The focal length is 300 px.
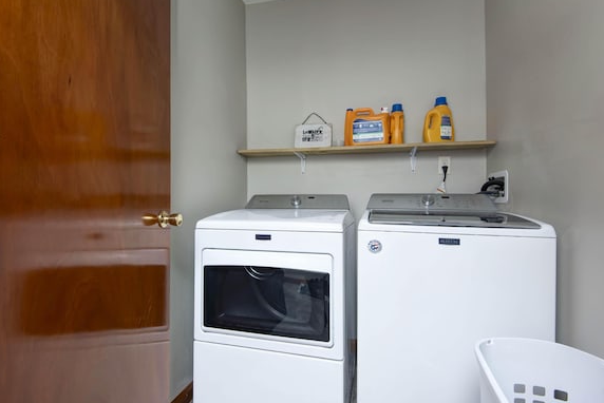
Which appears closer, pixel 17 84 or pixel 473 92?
pixel 17 84

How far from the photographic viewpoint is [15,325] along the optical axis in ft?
1.82

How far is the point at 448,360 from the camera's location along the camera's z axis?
4.10 ft

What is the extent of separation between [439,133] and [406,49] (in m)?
0.69

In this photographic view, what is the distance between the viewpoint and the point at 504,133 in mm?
1688

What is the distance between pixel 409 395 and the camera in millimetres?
1288

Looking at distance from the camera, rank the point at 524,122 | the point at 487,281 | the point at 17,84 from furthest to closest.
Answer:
the point at 524,122 > the point at 487,281 > the point at 17,84

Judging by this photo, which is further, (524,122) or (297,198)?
(297,198)

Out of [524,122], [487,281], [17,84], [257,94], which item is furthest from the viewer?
[257,94]

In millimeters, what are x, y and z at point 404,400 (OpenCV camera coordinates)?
(436, 848, 1293)

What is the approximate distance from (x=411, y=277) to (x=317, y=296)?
42cm

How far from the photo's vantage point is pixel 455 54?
80.7 inches

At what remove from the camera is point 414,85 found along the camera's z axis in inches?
83.1

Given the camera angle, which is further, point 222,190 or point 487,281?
point 222,190

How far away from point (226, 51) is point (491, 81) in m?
1.75

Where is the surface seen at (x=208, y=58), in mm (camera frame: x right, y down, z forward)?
(-585, -892, 1825)

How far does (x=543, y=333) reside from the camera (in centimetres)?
117

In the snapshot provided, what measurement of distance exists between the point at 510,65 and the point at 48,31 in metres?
1.93

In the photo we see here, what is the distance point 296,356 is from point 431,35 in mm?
2203

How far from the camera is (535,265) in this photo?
1168mm

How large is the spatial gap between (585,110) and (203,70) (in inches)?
70.2

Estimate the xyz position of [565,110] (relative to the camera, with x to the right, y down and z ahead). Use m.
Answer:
(0.98, -0.34, 1.13)

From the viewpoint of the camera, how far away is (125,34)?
819 mm
